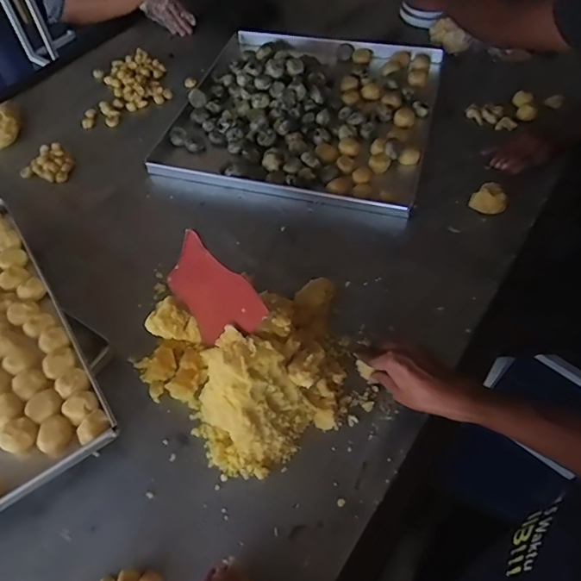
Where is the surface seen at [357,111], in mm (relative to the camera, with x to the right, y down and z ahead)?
(133, -357, 955)

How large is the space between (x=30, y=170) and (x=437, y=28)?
941mm

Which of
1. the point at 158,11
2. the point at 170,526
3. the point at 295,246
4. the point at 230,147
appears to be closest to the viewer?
the point at 170,526

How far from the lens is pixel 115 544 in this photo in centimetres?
53.9

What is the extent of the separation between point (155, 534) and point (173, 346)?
0.24 meters

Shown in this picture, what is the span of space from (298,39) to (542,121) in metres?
0.57

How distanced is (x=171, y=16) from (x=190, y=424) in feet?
3.49

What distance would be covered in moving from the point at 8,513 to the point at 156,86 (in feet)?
2.89

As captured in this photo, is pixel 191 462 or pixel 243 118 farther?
pixel 243 118

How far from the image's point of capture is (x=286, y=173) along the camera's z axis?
868mm

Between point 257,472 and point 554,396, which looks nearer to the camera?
point 257,472

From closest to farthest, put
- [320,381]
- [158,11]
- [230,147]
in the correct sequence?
[320,381]
[230,147]
[158,11]

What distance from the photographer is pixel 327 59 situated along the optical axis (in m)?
1.12

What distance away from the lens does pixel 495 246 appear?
77.1 centimetres

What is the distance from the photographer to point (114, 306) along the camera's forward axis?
74.6 cm

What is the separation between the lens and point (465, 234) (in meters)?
0.78

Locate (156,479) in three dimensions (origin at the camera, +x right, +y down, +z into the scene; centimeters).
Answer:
(-16.3, 23.0, 58.1)

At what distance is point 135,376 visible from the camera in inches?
26.05

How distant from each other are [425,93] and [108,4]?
0.88 m

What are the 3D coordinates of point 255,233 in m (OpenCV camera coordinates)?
(-0.059, -0.097, 0.812)

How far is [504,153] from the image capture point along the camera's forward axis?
0.84 meters

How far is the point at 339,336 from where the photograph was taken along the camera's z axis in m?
0.68

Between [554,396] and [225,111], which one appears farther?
[554,396]
